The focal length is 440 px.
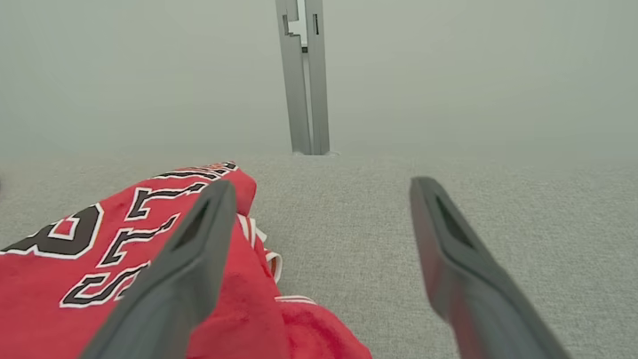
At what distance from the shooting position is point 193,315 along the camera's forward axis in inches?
3.29

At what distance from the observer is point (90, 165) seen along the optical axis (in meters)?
0.54

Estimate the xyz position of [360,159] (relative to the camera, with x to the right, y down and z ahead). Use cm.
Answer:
(4.8, -2.3, 51.3)

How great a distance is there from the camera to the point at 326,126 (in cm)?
83.1

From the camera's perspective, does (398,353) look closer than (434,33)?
Yes

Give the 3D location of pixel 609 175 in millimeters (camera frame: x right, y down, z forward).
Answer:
(289, -4, 442)

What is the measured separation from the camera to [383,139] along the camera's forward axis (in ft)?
2.69

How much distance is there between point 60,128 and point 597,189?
3.191 feet

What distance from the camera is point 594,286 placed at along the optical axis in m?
0.30

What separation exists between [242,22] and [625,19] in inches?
24.18

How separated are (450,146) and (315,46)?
0.30 meters

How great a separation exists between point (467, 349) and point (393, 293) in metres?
0.23

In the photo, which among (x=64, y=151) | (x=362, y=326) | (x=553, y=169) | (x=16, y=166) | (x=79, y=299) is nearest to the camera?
(x=79, y=299)

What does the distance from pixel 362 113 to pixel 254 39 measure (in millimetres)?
237

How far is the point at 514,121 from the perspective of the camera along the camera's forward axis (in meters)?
0.76

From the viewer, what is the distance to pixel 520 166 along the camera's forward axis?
18.53 inches

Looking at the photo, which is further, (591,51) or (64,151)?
(64,151)

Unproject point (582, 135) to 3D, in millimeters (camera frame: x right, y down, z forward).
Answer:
(449, -75, 754)

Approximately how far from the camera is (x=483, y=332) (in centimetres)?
7.3

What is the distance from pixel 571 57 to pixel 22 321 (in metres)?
0.78

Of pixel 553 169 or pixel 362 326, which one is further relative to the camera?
pixel 553 169

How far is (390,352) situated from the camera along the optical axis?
267 millimetres

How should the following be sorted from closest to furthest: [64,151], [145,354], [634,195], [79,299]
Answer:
[145,354] → [79,299] → [634,195] → [64,151]
